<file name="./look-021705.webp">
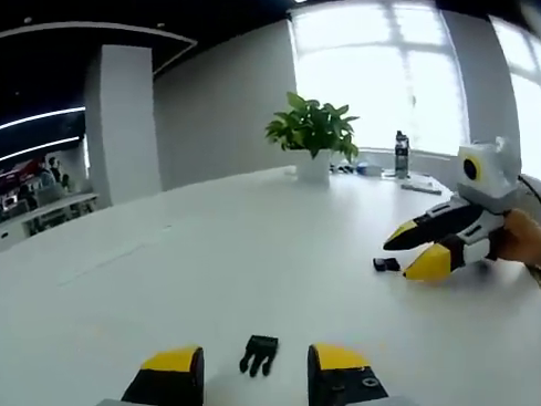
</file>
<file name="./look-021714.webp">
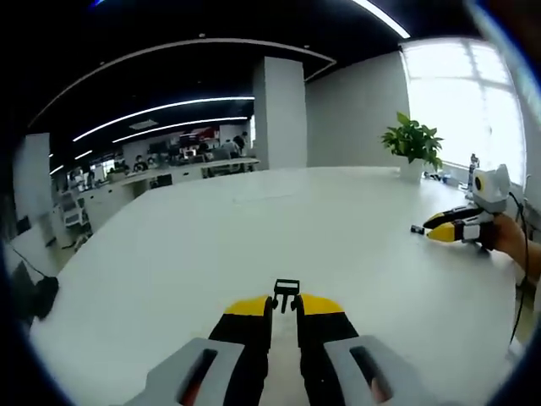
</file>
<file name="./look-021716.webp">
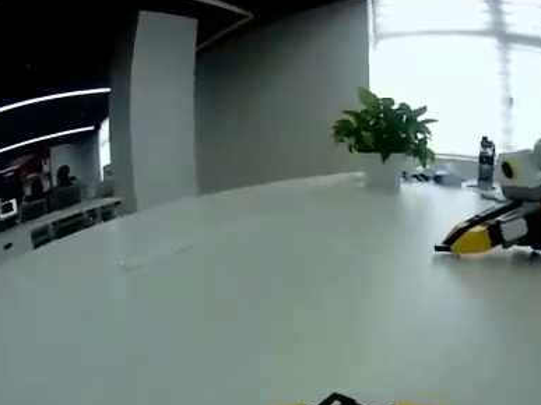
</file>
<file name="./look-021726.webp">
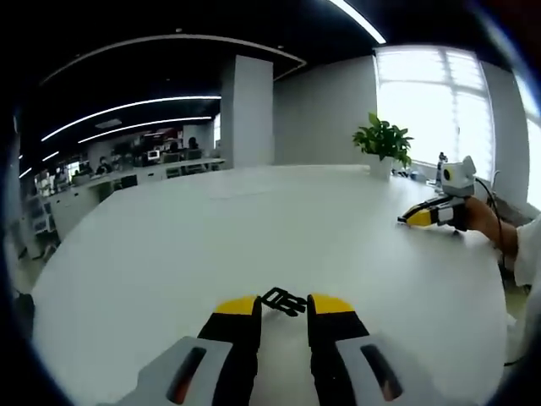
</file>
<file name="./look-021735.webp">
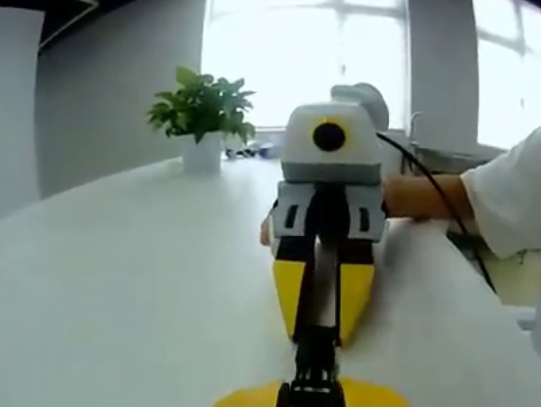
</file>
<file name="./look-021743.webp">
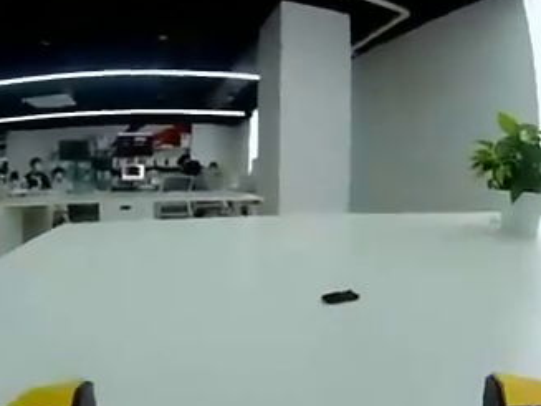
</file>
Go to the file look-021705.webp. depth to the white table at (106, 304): 18.3 centimeters.
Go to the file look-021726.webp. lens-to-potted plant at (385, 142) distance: 78.7 centimeters.
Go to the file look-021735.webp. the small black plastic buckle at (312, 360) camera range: 13.3 centimeters.
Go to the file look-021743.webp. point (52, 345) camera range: 25.2 centimeters.
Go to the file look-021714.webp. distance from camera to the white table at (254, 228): 32.3 centimeters.
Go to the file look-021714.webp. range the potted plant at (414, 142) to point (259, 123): 281.9 centimeters.
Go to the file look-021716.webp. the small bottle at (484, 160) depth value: 104.2 centimeters.
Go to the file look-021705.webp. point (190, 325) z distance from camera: 16.3 centimeters.
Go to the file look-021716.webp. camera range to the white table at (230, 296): 27.1 centimeters.
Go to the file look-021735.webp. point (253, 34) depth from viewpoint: 218.1 centimeters.
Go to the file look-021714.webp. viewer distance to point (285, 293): 12.7 centimeters.
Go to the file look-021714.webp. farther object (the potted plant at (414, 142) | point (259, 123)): Point (259, 123).
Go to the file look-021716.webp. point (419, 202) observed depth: 69.3 centimeters.
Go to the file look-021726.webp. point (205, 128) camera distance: 477.7 centimeters.
